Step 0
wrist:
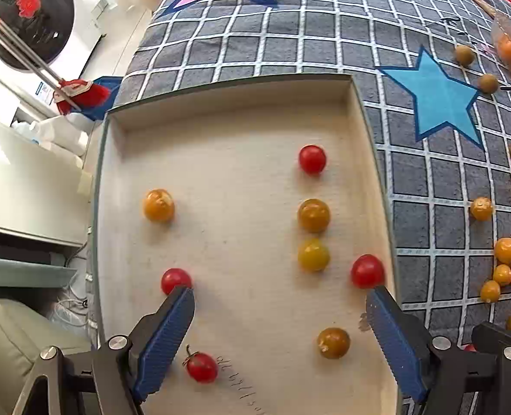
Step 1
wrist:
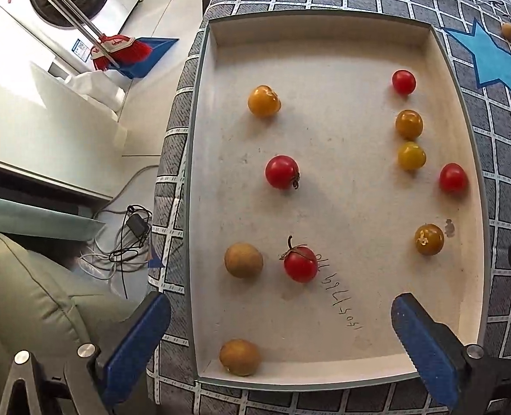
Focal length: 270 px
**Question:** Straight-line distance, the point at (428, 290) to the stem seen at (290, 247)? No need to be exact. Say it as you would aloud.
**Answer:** One hundred thirteen millimetres.

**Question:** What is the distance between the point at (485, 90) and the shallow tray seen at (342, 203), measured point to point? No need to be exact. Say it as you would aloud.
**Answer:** Two hundred ten millimetres.

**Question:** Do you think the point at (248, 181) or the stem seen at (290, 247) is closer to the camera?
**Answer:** The stem seen at (290, 247).

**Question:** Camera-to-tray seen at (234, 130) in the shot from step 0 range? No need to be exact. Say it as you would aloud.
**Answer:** Two hundred sixteen millimetres.

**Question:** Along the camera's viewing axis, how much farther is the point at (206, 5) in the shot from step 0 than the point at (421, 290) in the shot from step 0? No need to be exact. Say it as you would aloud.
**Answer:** Ninety-five millimetres.

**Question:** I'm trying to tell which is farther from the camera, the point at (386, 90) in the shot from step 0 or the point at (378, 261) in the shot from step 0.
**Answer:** The point at (386, 90) in the shot from step 0.

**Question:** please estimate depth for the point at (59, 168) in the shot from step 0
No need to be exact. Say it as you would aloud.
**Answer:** Seven hundred millimetres.

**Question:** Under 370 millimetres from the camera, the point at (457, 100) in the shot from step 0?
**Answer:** Yes.

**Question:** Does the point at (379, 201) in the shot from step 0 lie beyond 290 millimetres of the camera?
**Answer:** No.

